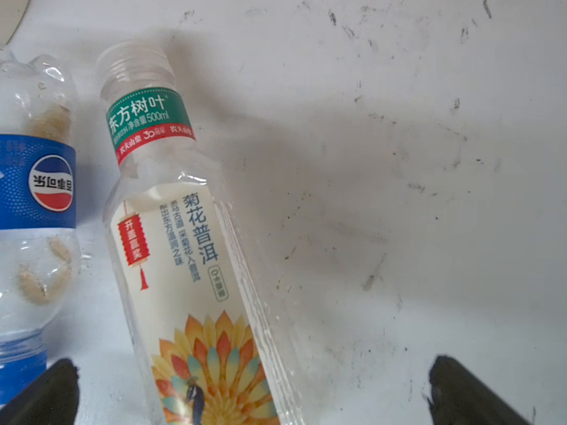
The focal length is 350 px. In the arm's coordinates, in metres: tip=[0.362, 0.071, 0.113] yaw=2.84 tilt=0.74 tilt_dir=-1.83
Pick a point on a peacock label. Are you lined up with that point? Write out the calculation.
Peacock label: at (190, 254)
Where the gripper would land if it went straight down: (255, 357)
Error right in the image ≈ -0.026 m
Error up in the image ≈ 0.034 m
Image right, in the arm's axes = (cos(yaw), sin(yaw)) = (cos(2.84), sin(2.84)) = (-0.955, 0.297)
Image up, in the arm's axes = (-sin(yaw), cos(yaw)) = (-0.297, -0.955)
Move = error right * image right + error up * image up = -0.026 * (-0.955, 0.297) + 0.034 * (-0.297, -0.955) = (0.015, -0.040) m
New position = tip + move = (0.362, 0.071) + (0.015, -0.040) = (0.377, 0.031) m
Distance to move = sqrt(0.015^2 + (-0.040)^2) = 0.043 m
Lined up (within 0.02 m)? 0.043 >= 0.02, so no
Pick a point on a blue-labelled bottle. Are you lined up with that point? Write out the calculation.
Blue-labelled bottle: at (7, 199)
Where the gripper would land if it went straight down: (255, 357)
Error right in the image ≈ -0.111 m
Error up in the image ≈ 0.057 m
Image right, in the arm's axes = (cos(yaw), sin(yaw)) = (cos(2.84), sin(2.84)) = (-0.955, 0.297)
Image up, in the arm's axes = (-sin(yaw), cos(yaw)) = (-0.297, -0.955)
Move = error right * image right + error up * image up = -0.111 * (-0.955, 0.297) + 0.057 * (-0.297, -0.955) = (0.089, -0.087) m
New position = tip + move = (0.362, 0.071) + (0.089, -0.087) = (0.451, -0.016) m
Distance to move = sqrt(0.089^2 + (-0.087)^2) = 0.124 m
Lined up (within 0.02 m)? 0.124 >= 0.02, so no
